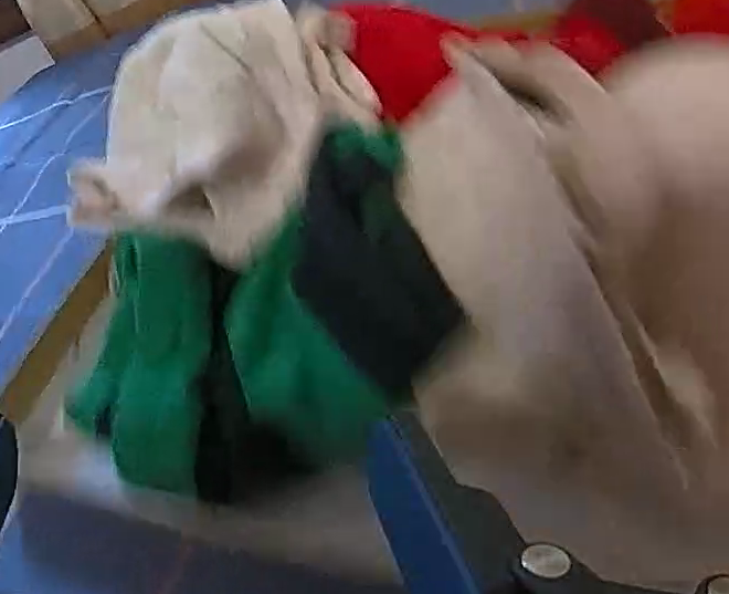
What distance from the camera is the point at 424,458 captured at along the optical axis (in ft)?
0.341

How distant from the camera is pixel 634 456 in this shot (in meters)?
0.147

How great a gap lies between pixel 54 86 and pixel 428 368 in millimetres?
635

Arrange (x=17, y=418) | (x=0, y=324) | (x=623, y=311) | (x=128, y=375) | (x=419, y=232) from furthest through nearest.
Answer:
(x=0, y=324), (x=17, y=418), (x=128, y=375), (x=419, y=232), (x=623, y=311)

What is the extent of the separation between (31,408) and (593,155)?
0.228 metres

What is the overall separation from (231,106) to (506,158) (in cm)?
10.6

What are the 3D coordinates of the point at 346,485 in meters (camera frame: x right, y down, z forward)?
(-0.004, 0.055, 0.196)

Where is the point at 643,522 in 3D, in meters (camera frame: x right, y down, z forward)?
(0.070, 0.054, 0.149)

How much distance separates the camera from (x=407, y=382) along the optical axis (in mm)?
165

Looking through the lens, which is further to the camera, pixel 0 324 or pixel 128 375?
pixel 0 324

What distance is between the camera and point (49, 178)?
45.9 centimetres

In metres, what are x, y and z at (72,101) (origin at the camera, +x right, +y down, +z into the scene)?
(-0.269, -0.185, 0.577)

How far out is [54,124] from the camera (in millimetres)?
543

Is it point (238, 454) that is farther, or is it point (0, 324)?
point (0, 324)

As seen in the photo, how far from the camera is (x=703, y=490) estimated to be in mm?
138

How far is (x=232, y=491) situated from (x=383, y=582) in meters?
0.050

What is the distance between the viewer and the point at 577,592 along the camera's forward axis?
7.7 cm

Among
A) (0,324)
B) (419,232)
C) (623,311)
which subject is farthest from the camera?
(0,324)

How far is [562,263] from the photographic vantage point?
0.470 feet

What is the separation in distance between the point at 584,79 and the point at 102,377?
17.1 centimetres

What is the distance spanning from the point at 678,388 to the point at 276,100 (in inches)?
6.38

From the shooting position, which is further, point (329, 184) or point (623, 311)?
point (329, 184)

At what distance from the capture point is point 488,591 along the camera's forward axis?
0.077 metres
